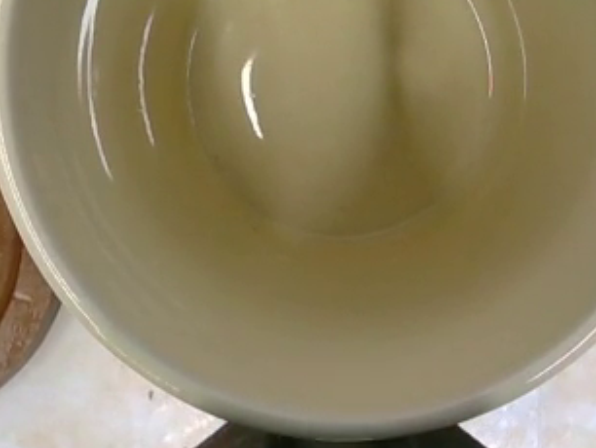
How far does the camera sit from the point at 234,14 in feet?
0.431

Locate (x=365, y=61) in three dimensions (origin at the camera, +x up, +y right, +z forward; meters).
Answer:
(0.028, 0.012, 0.133)

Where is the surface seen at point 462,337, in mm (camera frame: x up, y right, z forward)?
(-16, 23, 103)

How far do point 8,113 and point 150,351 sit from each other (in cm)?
3.2

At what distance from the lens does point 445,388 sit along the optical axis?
9.5cm

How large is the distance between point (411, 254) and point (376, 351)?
0.089 ft

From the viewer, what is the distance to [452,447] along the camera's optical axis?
0.095 metres

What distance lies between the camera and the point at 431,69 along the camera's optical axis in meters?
0.132

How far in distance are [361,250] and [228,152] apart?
0.094 feet

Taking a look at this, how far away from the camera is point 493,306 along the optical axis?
0.105 m

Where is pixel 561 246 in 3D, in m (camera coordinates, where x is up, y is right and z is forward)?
(-0.003, 0.036, 0.102)

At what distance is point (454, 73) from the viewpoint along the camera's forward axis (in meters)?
0.132

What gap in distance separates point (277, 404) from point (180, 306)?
0.79 inches

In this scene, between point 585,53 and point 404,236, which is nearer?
point 585,53

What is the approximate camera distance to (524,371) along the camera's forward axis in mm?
90

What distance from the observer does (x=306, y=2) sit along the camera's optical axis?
0.132 meters

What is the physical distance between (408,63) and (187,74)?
1.47 inches

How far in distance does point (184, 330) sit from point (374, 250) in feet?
0.145

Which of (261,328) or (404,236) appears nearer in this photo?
(261,328)

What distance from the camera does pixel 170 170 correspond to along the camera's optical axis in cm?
12.5
